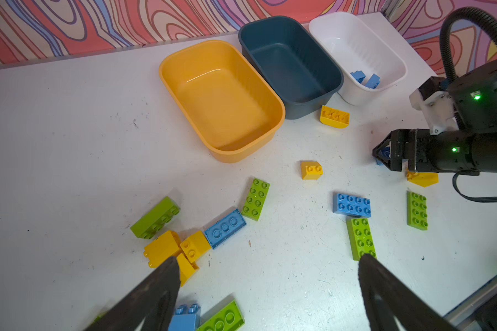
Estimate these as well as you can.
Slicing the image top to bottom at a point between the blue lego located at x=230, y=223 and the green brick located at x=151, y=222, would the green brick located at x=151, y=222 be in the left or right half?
left

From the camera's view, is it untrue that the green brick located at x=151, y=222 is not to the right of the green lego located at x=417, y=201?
no

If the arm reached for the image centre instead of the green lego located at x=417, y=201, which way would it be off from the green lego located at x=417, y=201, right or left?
left

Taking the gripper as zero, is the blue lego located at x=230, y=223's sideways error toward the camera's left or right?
left

